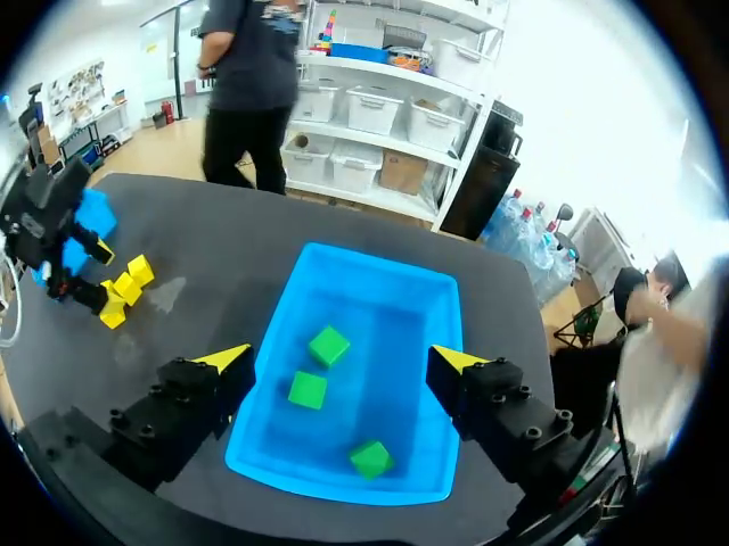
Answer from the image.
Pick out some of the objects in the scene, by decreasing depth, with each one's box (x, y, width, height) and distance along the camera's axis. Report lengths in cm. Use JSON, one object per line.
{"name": "white metal shelf", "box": [287, 168, 150, 54], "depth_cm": 145.7}
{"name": "cardboard box", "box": [379, 150, 49, 46], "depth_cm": 139.4}
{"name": "plastic water bottle", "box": [483, 189, 40, 64], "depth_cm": 124.7}
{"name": "plastic water bottle", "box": [502, 208, 34, 55], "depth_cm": 112.9}
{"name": "white metal shelf", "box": [289, 111, 171, 57], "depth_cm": 112.1}
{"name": "black mini fridge", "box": [441, 101, 82, 139], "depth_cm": 112.0}
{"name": "plastic water bottle", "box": [525, 233, 30, 53], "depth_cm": 101.0}
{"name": "white metal shelf", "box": [297, 52, 187, 53], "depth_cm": 87.8}
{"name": "blue plastic tray", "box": [226, 243, 236, 262], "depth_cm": 28.8}
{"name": "green cube", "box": [309, 325, 41, 44], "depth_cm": 22.9}
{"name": "green cube", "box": [288, 372, 39, 38], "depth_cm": 19.5}
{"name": "green cube", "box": [350, 440, 44, 40], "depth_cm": 15.9}

